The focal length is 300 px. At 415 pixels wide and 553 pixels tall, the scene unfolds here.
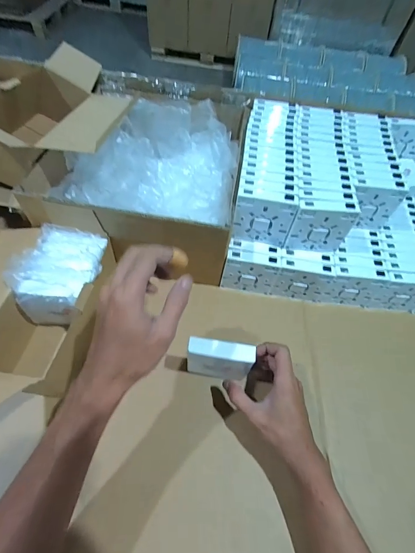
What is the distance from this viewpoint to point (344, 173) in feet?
1.496

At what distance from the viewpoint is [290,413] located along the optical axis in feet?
1.129

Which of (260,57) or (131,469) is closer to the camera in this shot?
(131,469)

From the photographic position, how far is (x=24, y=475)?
0.805 ft

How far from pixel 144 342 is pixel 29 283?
0.225 meters

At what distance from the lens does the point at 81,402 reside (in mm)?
253

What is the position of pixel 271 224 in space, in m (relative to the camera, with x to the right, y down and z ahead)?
(0.097, -0.078, 0.447)

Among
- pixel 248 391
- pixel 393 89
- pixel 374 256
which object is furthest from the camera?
pixel 393 89

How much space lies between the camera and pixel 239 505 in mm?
355

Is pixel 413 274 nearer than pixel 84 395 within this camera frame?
No

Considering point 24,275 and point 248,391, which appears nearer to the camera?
point 24,275

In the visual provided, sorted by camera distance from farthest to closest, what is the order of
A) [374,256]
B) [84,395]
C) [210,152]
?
[210,152] > [374,256] > [84,395]

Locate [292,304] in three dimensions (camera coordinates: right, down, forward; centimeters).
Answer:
(14.8, 4.9, 51.6)

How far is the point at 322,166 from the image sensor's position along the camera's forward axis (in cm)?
46.5

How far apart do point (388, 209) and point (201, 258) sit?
31.9 cm

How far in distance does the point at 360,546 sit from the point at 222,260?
1.177ft

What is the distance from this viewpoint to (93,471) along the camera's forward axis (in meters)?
0.357

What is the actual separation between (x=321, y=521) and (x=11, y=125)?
2.364ft

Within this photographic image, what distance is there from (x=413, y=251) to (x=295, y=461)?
0.394 metres

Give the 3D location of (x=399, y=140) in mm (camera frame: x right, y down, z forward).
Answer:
(377, -267, 581)

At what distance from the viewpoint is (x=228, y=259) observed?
1.521 ft

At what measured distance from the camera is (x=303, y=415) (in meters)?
0.354

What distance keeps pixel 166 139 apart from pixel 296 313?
16.81 inches
